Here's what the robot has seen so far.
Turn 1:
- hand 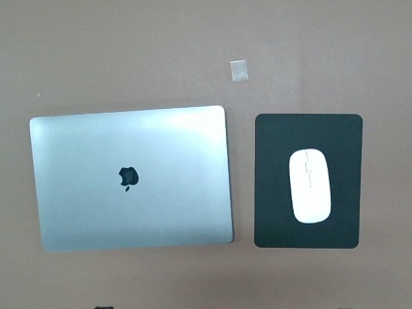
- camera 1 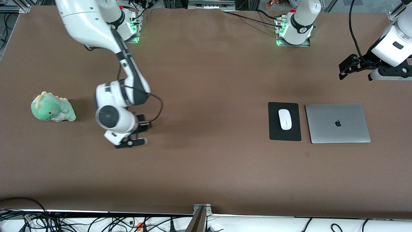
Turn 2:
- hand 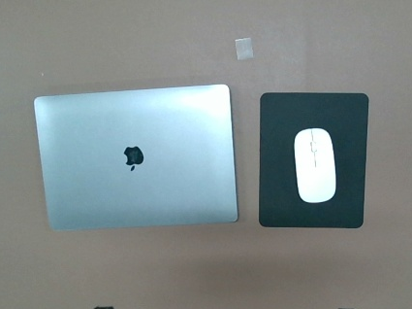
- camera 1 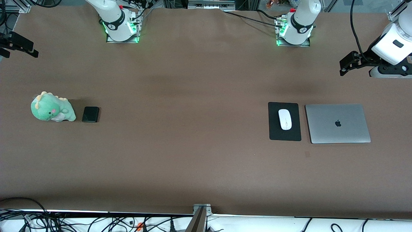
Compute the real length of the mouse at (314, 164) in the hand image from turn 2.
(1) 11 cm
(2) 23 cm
(1)
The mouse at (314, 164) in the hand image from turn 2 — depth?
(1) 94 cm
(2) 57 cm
(2)
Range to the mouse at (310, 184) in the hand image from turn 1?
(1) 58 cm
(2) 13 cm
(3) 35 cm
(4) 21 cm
(1)
